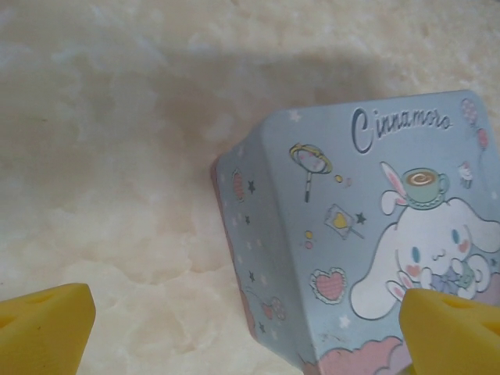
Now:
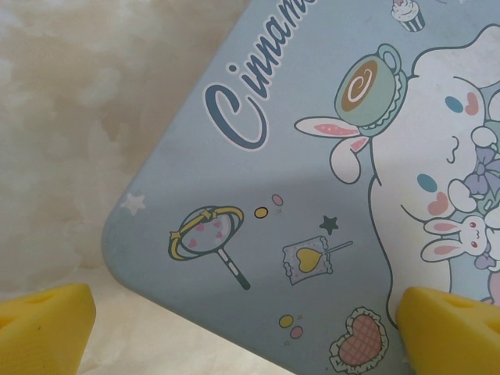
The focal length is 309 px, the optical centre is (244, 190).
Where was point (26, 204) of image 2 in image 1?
[157, 213]
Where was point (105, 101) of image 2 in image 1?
[221, 140]
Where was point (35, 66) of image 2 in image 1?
[174, 101]
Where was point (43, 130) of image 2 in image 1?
[174, 154]
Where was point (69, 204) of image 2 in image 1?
[188, 218]
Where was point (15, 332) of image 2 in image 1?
on the gripper
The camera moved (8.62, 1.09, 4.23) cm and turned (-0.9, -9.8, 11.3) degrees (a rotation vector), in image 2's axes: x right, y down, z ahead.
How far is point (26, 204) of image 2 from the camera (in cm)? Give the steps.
In image 1: (157, 213)
Lens distortion: small
With the camera's turn undone = (157, 213) rotated by (0.9, 9.8, -11.3) degrees = (217, 218)
Parallax in x = 217 - 26 = 191 px
Pixels from centre = 217 - 244 = -27 px
Depth = (focal length × move right - pixels from centre × move ahead) / parallax = (309 × 8.62 - (-27) × 4.23) / 191 = (2663.58 - (-114.21)) / 191 = 2777.79 / 191 = 14.5 cm
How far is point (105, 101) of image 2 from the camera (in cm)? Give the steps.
In image 1: (221, 140)
Lens distortion: small
With the camera's turn undone = (221, 140) rotated by (0.9, 9.8, -11.3) degrees = (264, 135)
Parallax in x = 264 - 105 = 159 px
Pixels from centre = 264 - 244 = 20 px
Depth = (focal length × move right - pixels from centre × move ahead) / parallax = (309 × 8.62 - 20 × 4.23) / 159 = (2663.58 - 84.6) / 159 = 2578.98 / 159 = 16.2 cm
